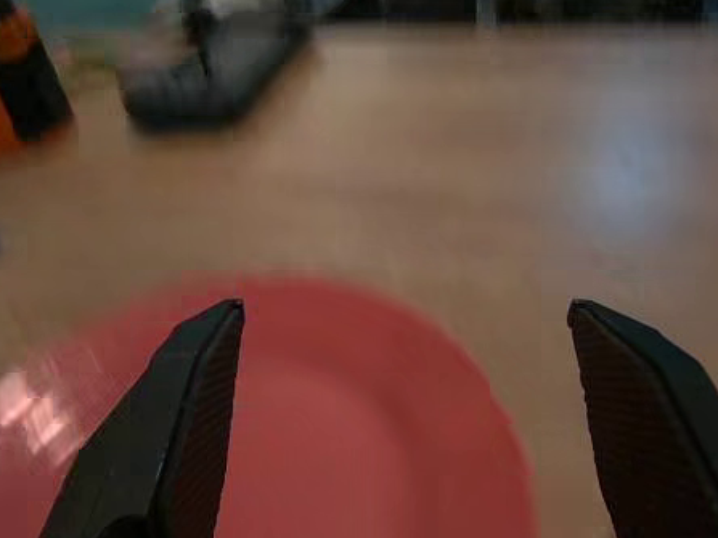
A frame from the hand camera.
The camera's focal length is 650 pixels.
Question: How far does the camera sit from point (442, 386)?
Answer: 253 mm

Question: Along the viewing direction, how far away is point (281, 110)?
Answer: 569 mm

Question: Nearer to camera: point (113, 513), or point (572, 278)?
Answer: Point (113, 513)

